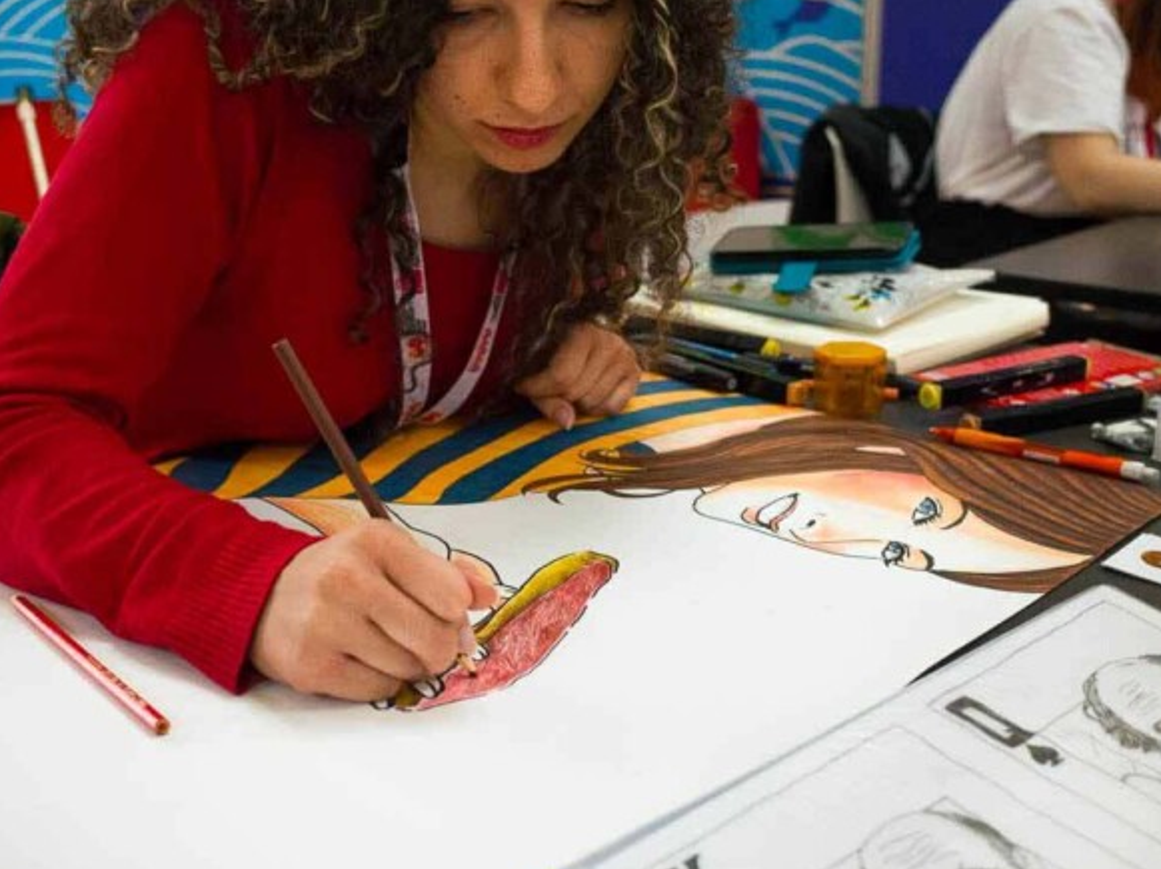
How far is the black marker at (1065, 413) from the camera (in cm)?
100.2
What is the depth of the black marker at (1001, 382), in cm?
104.4
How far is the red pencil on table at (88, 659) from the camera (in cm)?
62.9
